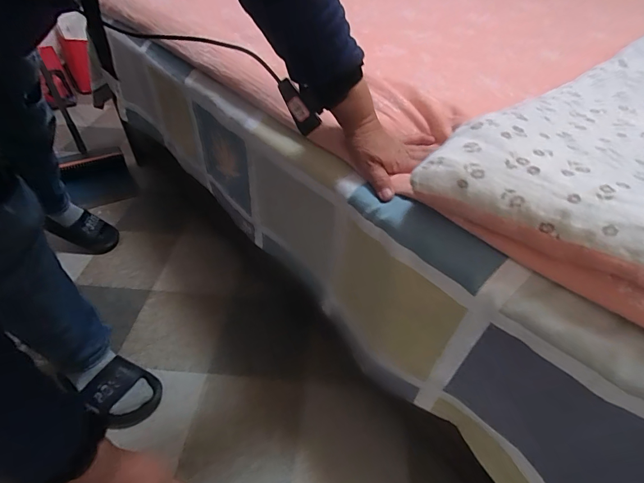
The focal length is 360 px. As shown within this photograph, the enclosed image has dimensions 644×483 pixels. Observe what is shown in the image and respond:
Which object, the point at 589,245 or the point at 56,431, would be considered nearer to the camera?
the point at 589,245

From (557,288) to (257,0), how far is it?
0.412 metres

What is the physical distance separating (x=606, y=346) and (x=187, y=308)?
84.1 cm

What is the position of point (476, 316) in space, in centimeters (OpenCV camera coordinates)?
(15.7, 7.6, 36.8)

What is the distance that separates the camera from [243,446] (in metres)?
0.702

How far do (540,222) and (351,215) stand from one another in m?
0.217

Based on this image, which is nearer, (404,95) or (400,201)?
(400,201)

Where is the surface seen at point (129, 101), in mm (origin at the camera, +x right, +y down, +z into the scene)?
(-498, -362, 938)

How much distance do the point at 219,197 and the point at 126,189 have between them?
1.999 ft

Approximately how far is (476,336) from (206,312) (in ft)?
2.265

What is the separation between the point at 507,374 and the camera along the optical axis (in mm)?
385

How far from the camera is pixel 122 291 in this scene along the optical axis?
0.931 m

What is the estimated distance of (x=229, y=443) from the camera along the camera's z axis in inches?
27.81

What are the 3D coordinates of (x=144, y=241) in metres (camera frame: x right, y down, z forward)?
(-0.524, 0.001, 1.073)

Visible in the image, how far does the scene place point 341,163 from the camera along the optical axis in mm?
472

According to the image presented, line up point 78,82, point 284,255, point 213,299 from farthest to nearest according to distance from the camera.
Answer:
point 78,82 > point 213,299 > point 284,255

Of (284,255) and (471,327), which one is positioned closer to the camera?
(471,327)

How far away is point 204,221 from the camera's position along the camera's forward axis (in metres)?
1.119

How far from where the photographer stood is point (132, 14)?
76.8cm

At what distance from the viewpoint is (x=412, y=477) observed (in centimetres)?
64.3

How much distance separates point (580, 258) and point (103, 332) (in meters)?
0.809

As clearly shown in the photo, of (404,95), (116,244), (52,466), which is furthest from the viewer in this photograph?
(116,244)

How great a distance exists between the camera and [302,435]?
712 millimetres
